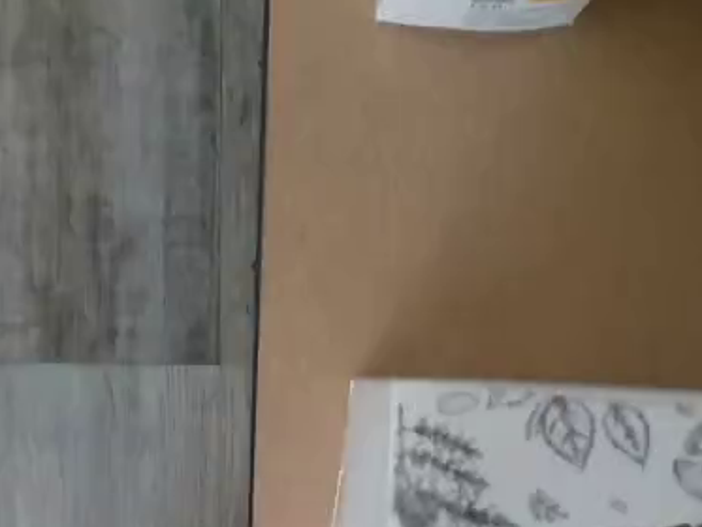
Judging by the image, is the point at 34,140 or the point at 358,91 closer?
the point at 358,91

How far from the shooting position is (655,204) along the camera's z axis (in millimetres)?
341

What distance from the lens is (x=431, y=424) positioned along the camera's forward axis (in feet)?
0.500

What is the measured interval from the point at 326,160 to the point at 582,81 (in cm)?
7.8

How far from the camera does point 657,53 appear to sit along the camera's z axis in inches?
13.57

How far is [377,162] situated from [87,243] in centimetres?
12.5

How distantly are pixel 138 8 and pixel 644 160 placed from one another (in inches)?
7.45

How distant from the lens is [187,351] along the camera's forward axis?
40.4cm

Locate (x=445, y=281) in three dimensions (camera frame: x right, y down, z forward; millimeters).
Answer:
(28, 5, 336)

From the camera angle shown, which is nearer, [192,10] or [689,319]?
[689,319]

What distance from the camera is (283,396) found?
1.088ft

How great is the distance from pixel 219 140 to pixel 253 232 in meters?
0.036

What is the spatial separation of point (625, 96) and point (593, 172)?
0.024 metres

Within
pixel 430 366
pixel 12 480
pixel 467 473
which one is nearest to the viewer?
pixel 467 473

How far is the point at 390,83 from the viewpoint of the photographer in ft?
1.120

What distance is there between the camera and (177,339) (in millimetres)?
404

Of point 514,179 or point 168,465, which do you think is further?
point 168,465

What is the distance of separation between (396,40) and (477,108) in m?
0.031

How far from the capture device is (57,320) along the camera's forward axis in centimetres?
40.2

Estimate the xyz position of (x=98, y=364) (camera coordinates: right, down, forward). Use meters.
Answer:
(-0.091, 0.036, 0.401)

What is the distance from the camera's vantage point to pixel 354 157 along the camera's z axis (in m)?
0.339

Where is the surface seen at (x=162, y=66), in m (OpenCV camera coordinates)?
(-0.068, -0.071, 0.414)

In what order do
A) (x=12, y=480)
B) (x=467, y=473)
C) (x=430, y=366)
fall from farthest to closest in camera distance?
(x=12, y=480) > (x=430, y=366) > (x=467, y=473)
